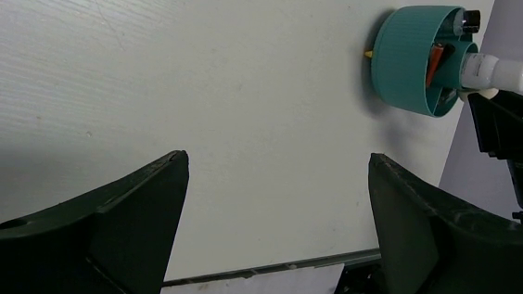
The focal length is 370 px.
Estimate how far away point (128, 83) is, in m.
0.283
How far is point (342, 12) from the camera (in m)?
0.450
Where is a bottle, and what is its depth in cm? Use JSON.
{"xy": [483, 70], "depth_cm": 43.6}
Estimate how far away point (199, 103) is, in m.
0.333
